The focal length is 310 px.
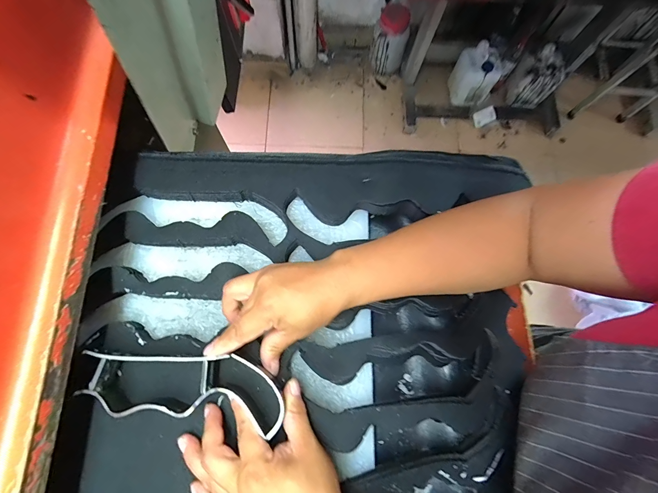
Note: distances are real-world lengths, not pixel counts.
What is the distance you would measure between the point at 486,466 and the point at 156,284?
0.385 m

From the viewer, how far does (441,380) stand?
14.03 inches

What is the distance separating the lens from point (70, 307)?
26.3 centimetres

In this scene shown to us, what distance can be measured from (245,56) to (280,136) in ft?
1.277

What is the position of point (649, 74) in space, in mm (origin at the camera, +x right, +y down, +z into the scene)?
(1449, -777, 1382)

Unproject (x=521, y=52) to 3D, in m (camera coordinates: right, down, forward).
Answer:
(0.848, -0.857, 1.349)

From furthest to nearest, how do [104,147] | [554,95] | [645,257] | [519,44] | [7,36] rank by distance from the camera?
[554,95] > [519,44] > [104,147] > [7,36] > [645,257]

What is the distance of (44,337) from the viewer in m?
0.247

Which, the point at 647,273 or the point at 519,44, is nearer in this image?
the point at 647,273

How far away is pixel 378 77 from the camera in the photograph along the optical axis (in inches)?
63.91

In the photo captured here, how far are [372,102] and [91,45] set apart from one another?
1.530 meters

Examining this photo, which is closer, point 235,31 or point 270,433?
point 270,433

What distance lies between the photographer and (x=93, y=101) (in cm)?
29.7

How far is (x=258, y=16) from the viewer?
50.63 inches

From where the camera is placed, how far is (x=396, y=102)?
5.304 ft

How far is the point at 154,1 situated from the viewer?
0.964 ft

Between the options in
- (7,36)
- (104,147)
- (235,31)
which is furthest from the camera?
(235,31)

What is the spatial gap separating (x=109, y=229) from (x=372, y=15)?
1561 millimetres

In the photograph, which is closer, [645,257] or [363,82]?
[645,257]

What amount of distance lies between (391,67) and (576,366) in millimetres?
1704

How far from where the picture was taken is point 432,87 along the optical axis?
1.552m

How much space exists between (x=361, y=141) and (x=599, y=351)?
1520mm

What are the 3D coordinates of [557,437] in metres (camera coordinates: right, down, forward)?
(0.158, 0.132, 0.211)
